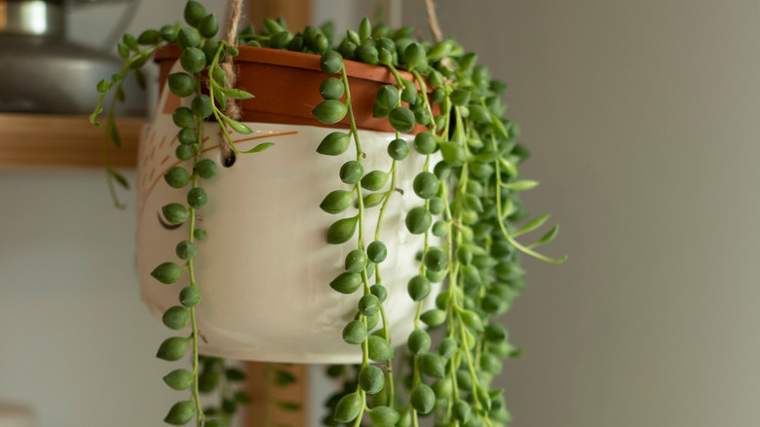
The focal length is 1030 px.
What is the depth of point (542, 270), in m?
0.585
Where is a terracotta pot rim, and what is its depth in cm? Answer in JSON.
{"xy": [297, 62], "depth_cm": 42.5}
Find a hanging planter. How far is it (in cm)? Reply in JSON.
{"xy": [274, 216], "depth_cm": 42.8}
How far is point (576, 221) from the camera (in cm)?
55.9
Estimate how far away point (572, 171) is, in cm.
56.1
